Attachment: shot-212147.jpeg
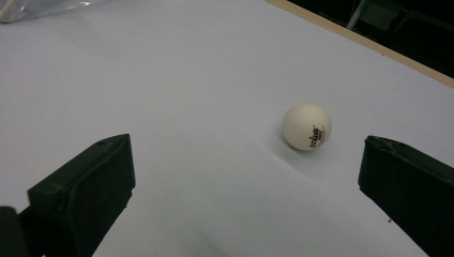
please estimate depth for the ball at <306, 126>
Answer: 18.0cm
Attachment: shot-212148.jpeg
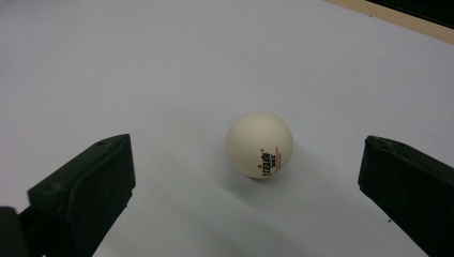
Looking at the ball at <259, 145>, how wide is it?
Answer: 3.8cm
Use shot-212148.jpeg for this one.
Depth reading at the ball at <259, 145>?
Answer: 12.4cm
